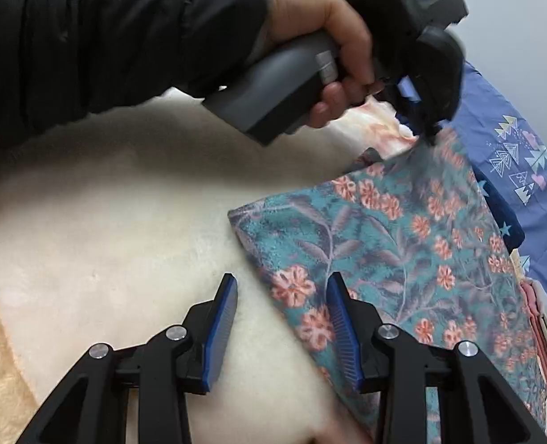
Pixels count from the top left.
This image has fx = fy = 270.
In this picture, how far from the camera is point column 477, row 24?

Roughly 79.8 cm.

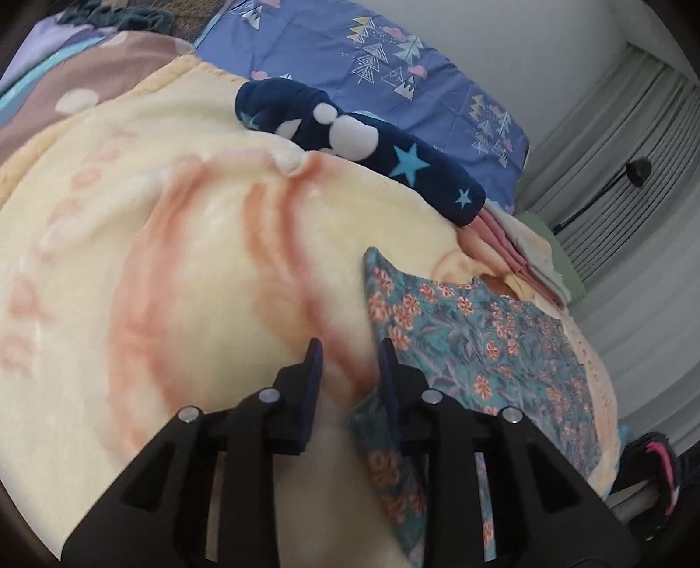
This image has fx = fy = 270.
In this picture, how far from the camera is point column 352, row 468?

Roughly 9.7 cm.

